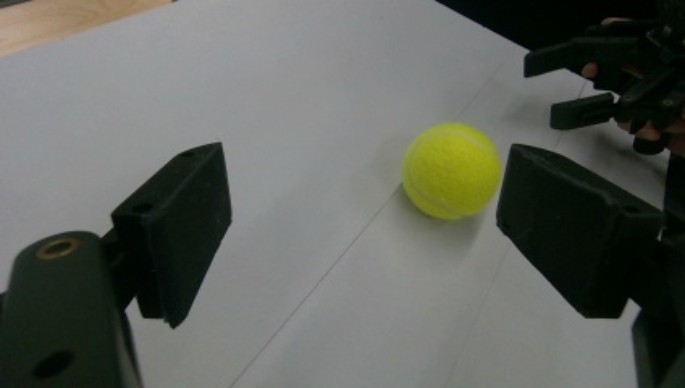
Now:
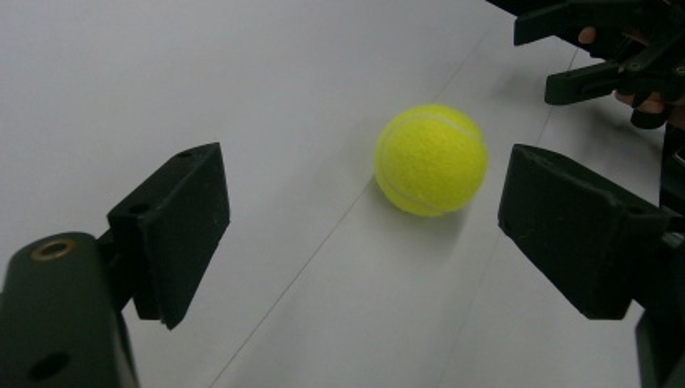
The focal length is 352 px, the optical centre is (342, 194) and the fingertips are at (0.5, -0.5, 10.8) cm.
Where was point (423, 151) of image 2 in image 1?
[446, 161]
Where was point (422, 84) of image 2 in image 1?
[444, 108]
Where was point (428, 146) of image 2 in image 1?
[451, 157]
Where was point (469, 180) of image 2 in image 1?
[485, 187]
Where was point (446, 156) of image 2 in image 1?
[466, 165]
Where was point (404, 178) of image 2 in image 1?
[429, 184]
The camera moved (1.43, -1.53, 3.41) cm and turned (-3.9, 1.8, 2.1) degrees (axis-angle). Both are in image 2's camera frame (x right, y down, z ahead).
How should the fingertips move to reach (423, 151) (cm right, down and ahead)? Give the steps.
Same point in image 1: (446, 161)
Lens distortion: small
With the camera's turn undone = (446, 161) rotated by (3.9, -1.8, -2.1) degrees = (433, 133)
Disparity in y = 133 - 151 = -18 px
Pixels from centre = 133 - 194 = -61 px
Depth = (focal length × move down - pixels from centre × move ahead) / disparity = (352 × (-1.53) - (-61) × 3.41) / (-18) = (-538.56 - (-208.01)) / (-18) = -330.55 / (-18) = 18.4 cm
Right of the camera = (x - centre x) × depth / focal length = (423 - 342) × 18.4 / 352 = 4.2 cm
Down from the camera = (y - centre y) × depth / focal length = (151 - 194) × 18.4 / 352 = -2.2 cm
Offset = (right, down, depth) - fingertips = (4.2, -2.2, 18.4) - (0.5, -0.5, 10.8) = (3.7, -1.7, 7.6) cm
Between the fingers? no
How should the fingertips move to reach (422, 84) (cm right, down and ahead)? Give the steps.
Same point in image 1: (444, 108)
Lens distortion: small
With the camera's turn undone = (444, 108) rotated by (3.9, -1.8, -2.1) degrees = (430, 79)
Disparity in x = 430 - 422 = 8 px, too small to triangulate
Depth by eye ≈ 30.9 cm
Right of the camera = (x - centre x) × depth / focal length = (422 - 342) × 30.9 / 352 = 7.0 cm
Down from the camera = (y - centre y) × depth / focal length = (84 - 194) × 30.9 / 352 = -9.7 cm
Offset = (right, down, depth) - fingertips = (7.0, -9.7, 30.9) - (0.5, -0.5, 10.8) = (6.5, -9.2, 20.1) cm
Between the fingers? no
